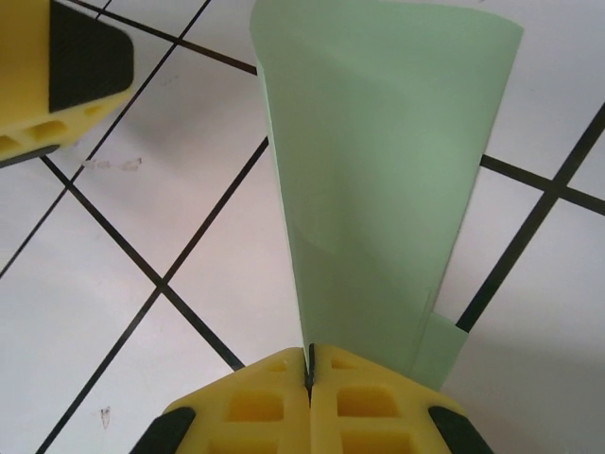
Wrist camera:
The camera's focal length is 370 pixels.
Going by depth from the camera, is the paper plane at (378,170) the nearer one relative to the surface at (22,197)? Answer: Yes
How distant is the surface at (247,397) from the paper plane at (378,170)? Answer: 8.7 cm
depth of the surface at (557,30) Answer: 12.1 cm
Give me the depth of the surface at (81,418). Answer: 14.5 cm
What's the depth of the surface at (34,409) in this frame? Answer: 15.7 cm
